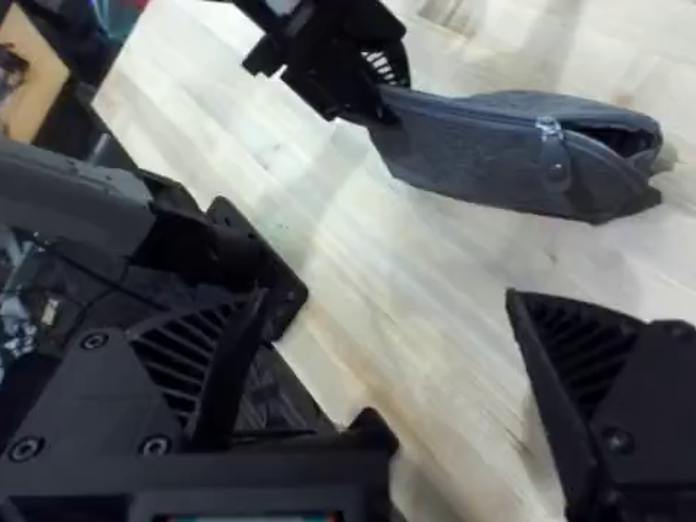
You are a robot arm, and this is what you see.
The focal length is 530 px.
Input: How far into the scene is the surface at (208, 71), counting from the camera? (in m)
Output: 0.744 meters
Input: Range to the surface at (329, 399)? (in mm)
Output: 501 millimeters
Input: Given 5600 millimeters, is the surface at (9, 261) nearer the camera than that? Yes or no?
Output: Yes
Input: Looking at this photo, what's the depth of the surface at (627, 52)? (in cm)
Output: 39.6 centimeters
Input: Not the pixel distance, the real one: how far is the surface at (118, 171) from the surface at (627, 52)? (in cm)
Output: 43.1 centimeters
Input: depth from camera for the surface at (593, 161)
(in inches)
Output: 12.9 inches
